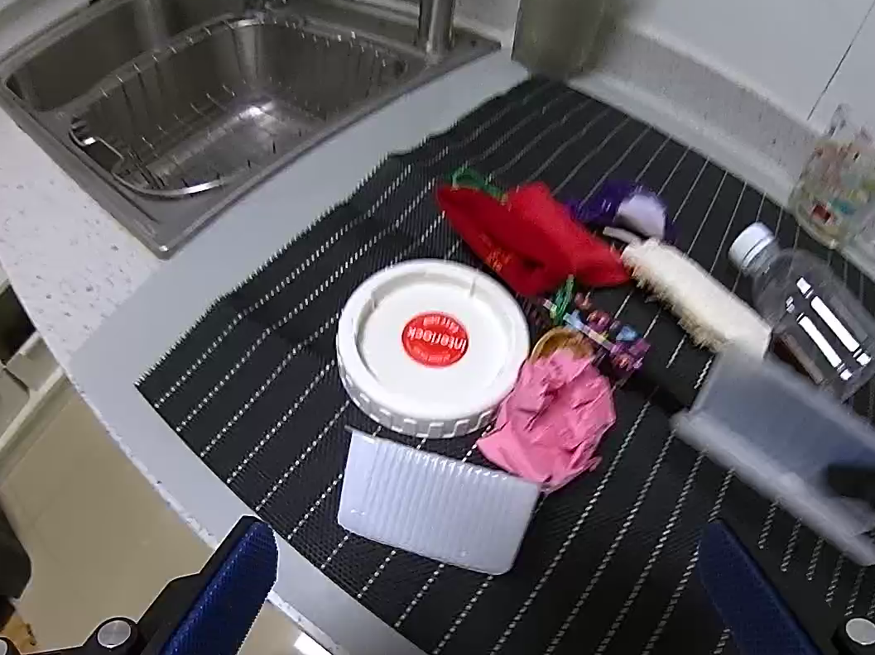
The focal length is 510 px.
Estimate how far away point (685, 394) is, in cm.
27.1
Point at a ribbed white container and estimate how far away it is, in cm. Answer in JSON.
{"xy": [436, 503], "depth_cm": 18.1}
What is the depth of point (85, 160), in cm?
31.2
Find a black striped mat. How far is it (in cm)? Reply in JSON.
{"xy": [617, 617], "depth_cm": 21.1}
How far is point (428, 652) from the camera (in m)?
0.194
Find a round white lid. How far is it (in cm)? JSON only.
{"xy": [432, 346], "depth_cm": 25.0}
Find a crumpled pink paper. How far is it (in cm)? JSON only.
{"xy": [555, 420], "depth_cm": 21.8}
